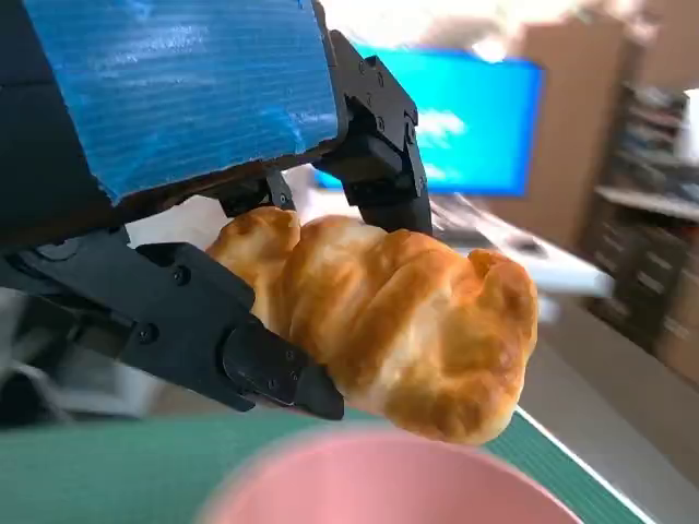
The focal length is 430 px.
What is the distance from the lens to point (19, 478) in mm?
315

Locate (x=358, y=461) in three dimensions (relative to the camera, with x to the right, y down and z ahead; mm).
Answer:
(7, 119, 259)

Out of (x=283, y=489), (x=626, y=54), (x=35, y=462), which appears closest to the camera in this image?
(x=283, y=489)

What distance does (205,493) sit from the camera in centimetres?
32.5

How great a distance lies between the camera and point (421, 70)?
0.93 metres

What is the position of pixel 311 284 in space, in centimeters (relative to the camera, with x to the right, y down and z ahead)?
(-1.0, 0.5, 11.8)

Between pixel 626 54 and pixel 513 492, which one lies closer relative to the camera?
pixel 513 492

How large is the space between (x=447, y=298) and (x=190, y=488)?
30.2cm

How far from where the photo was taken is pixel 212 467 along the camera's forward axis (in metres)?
0.35

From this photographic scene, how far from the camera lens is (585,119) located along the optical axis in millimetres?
2526

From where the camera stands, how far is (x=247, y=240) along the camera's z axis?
13.3cm

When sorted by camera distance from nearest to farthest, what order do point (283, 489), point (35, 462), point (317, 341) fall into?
point (317, 341), point (283, 489), point (35, 462)

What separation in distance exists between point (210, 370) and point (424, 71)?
97.1 centimetres

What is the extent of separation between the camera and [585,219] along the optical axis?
266.0cm

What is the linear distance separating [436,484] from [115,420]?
29.8 cm

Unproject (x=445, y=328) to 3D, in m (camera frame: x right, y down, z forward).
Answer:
(0.028, 0.018, 0.122)

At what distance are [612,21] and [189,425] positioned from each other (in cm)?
303.9

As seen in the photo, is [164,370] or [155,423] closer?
[164,370]

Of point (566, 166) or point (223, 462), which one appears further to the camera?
point (566, 166)

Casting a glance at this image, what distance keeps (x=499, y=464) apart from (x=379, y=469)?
72mm

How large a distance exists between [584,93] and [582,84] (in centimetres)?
5.2

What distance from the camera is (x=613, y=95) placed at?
2495mm

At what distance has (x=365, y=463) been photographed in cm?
26.1
